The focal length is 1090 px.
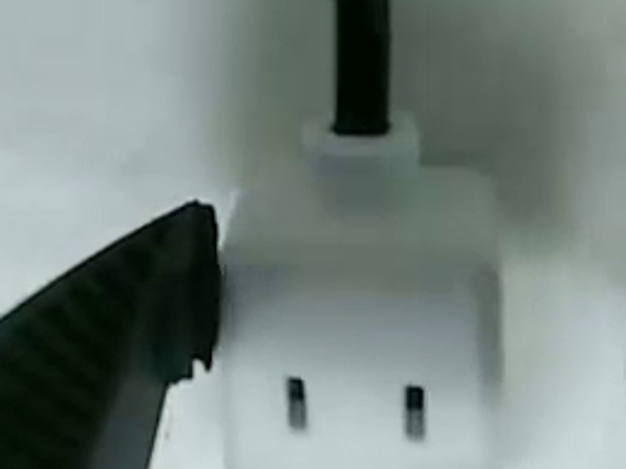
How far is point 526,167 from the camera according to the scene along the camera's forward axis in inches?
5.08

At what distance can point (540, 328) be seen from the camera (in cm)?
14.0

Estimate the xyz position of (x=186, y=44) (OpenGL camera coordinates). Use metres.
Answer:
(-0.015, 0.022, -0.126)

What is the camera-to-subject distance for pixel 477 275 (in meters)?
0.107

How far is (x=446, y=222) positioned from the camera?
0.368 ft

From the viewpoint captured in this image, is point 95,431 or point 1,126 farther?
point 1,126

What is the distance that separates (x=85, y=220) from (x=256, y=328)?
3.9cm

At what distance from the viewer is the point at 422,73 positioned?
0.409 ft

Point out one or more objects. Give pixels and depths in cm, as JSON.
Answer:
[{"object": "two-slot outlet socket", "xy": [357, 364], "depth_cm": 11.0}]

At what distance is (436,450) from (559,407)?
38mm

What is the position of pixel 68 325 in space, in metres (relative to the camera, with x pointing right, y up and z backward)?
(-0.024, -0.009, -0.108)

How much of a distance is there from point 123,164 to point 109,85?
11 mm

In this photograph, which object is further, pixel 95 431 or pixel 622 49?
pixel 622 49

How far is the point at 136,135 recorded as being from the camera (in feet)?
0.435

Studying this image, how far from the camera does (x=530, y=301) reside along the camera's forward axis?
0.452 feet

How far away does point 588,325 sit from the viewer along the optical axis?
13.9 cm
